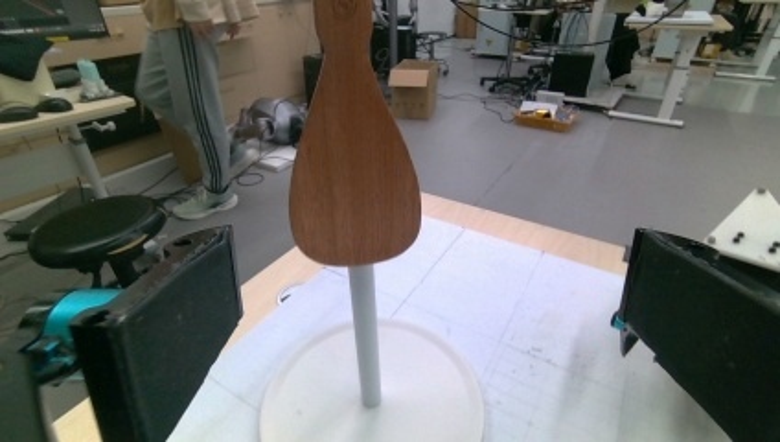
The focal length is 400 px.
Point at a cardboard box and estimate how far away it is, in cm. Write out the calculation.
Location: (412, 81)
Opposite edges: (412, 59), (412, 118)
Size in pixels = 118 - 59 = 59 px
True size ≈ 44.4 cm
Distance from the camera = focal length × true size / size in pixels = 400 × 44.4 / 59 = 301.0 cm
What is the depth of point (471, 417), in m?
0.36
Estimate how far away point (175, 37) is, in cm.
148.6
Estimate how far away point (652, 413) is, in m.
0.37
